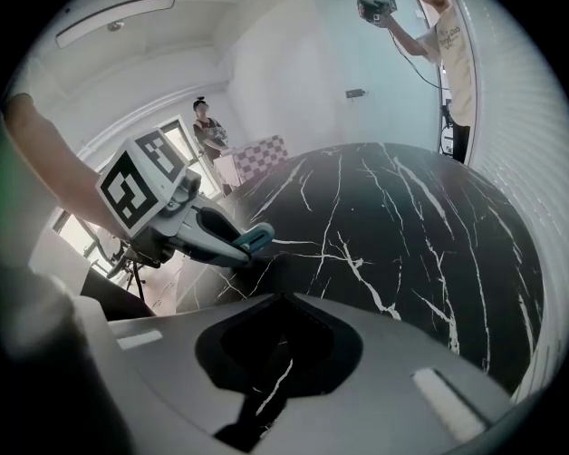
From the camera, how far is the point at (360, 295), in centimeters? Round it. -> Maybe 12 centimeters.
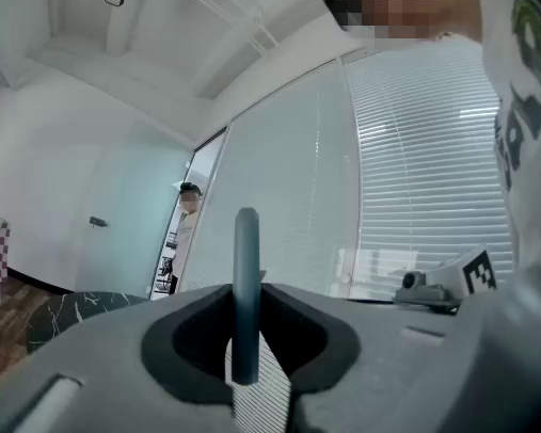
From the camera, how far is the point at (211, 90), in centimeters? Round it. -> Maybe 230 centimeters.
